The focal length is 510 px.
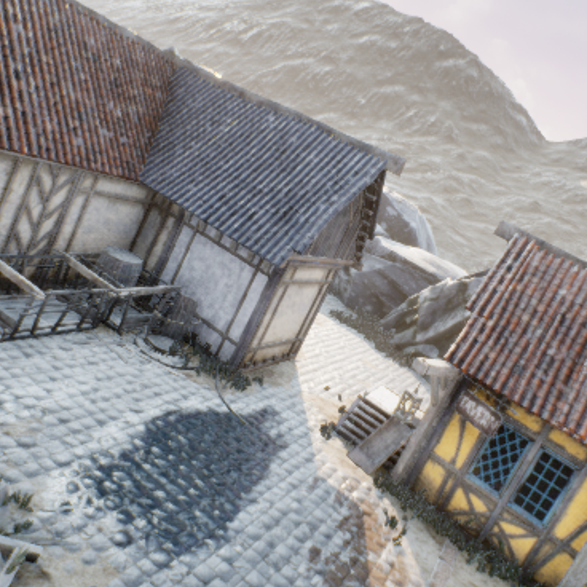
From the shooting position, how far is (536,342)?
32.0ft

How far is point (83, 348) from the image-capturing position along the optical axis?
408 inches

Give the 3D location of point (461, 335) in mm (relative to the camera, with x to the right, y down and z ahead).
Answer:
(3325, 804, 9860)

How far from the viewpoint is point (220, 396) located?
1086 cm

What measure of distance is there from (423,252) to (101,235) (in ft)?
72.4

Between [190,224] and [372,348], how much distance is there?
9.15 m

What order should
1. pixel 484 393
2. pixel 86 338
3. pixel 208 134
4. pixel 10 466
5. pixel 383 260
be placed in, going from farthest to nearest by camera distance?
pixel 383 260 > pixel 208 134 > pixel 86 338 > pixel 484 393 > pixel 10 466

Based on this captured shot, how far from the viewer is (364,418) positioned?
39.1 ft

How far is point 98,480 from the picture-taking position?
746 cm

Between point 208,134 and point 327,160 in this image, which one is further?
point 208,134

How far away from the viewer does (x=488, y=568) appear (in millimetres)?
9493

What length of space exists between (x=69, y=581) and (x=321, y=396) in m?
7.82

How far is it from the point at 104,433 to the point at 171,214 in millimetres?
6066

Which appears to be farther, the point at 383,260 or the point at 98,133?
the point at 383,260

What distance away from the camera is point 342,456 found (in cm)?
1085

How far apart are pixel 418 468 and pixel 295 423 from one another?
8.89ft

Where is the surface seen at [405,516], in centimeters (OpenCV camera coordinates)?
(212, 408, 967)

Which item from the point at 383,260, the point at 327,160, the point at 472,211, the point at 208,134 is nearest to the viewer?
the point at 327,160

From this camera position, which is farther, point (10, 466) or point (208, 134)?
point (208, 134)

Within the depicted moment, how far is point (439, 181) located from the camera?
71653 millimetres

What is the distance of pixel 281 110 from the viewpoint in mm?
13049

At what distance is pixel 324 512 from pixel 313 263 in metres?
5.60

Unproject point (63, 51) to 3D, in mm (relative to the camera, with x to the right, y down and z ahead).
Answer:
(-4917, -5231, 11026)
